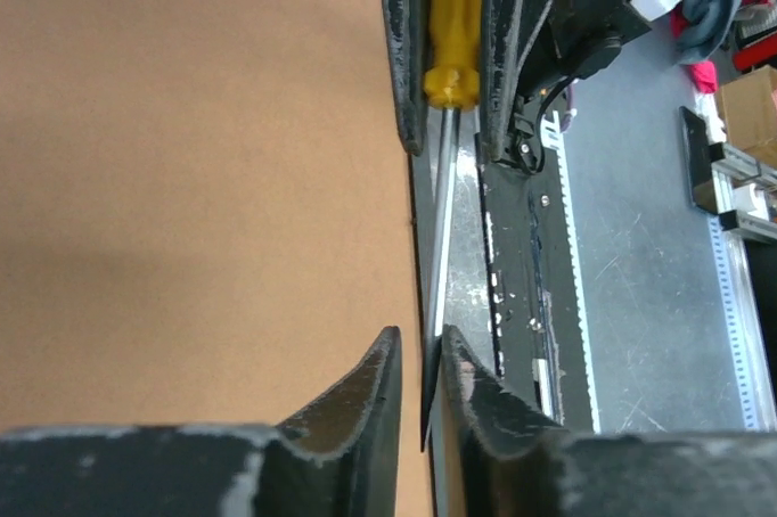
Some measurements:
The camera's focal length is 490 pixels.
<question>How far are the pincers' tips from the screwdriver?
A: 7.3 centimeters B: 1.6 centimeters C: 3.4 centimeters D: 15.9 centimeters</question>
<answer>A</answer>
